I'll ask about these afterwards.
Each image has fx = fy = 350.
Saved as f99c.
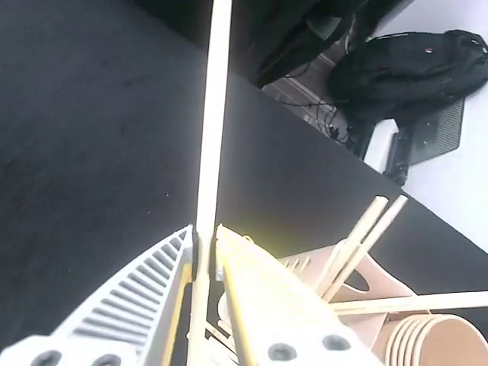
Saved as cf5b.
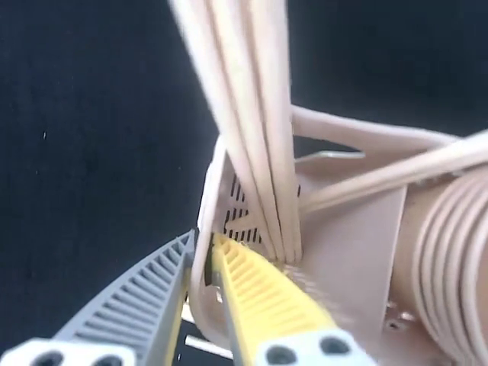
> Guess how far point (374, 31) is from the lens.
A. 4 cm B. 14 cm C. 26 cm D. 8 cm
C.
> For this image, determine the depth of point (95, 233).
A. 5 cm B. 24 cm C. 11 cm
B.
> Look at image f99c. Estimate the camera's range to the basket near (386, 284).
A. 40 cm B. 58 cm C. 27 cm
C.
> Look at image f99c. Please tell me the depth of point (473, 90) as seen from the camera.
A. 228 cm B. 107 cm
B.
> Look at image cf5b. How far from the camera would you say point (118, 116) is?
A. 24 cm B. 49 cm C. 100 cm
A.
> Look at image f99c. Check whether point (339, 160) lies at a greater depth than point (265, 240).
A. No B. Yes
B.
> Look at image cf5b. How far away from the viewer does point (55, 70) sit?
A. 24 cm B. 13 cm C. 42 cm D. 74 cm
A.
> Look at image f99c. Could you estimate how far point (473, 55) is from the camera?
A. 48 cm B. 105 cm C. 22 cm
B.
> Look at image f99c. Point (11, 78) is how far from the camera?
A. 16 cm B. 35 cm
B.
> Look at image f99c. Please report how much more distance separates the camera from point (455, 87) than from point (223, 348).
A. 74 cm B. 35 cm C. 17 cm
A.
